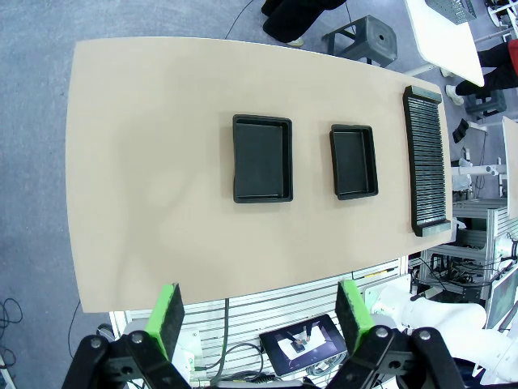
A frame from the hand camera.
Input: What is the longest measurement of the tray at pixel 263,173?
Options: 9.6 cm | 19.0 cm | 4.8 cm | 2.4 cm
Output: 19.0 cm
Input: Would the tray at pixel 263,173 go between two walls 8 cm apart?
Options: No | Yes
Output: No
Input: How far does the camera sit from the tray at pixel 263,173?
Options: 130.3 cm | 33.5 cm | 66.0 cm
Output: 66.0 cm
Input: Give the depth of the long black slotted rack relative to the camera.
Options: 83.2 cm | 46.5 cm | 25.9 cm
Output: 83.2 cm
